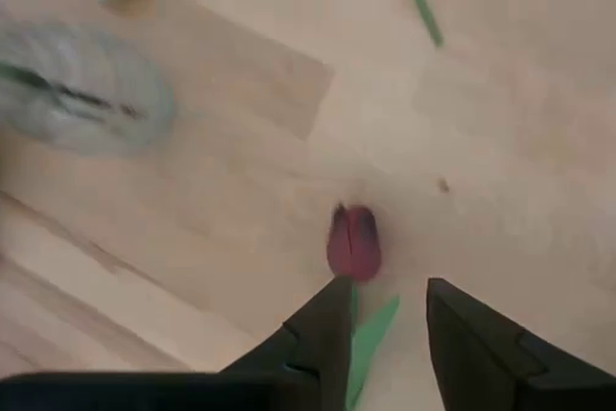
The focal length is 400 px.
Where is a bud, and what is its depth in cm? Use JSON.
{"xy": [353, 241], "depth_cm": 22.5}
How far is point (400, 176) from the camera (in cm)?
24.7
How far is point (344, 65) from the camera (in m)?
0.246
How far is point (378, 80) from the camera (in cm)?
24.3
